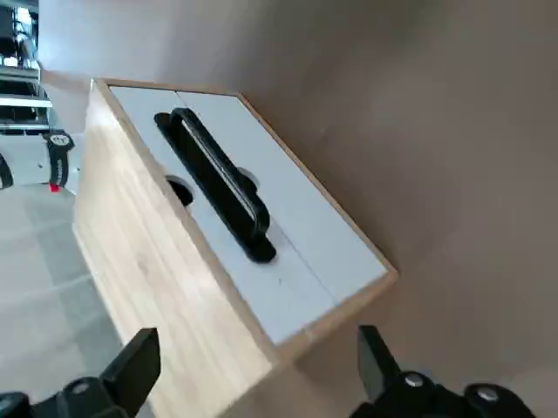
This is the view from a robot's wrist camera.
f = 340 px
Q: the spot at pixel (398, 218) vs the spot at pixel (234, 218), which is further away
A: Looking at the spot at pixel (398, 218) and the spot at pixel (234, 218), the one further back is the spot at pixel (398, 218).
Q: Which of the spot at pixel (257, 92) and the spot at pixel (443, 272) is the camera farther from?
A: Out of the spot at pixel (257, 92) and the spot at pixel (443, 272), the one further from the camera is the spot at pixel (257, 92).
Q: Which is closer: the spot at pixel (159, 117), the spot at pixel (68, 80)?
A: For the spot at pixel (159, 117) versus the spot at pixel (68, 80), closer to the camera is the spot at pixel (159, 117).
Q: What's the distance from my viewpoint to the spot at pixel (343, 267)?
A: In camera coordinates, the spot at pixel (343, 267) has a depth of 0.338 m.
Q: Work out how far the spot at pixel (398, 218) is from the spot at pixel (68, 80).
A: Going straight from the spot at pixel (398, 218) to the spot at pixel (68, 80) covers 1.092 m.
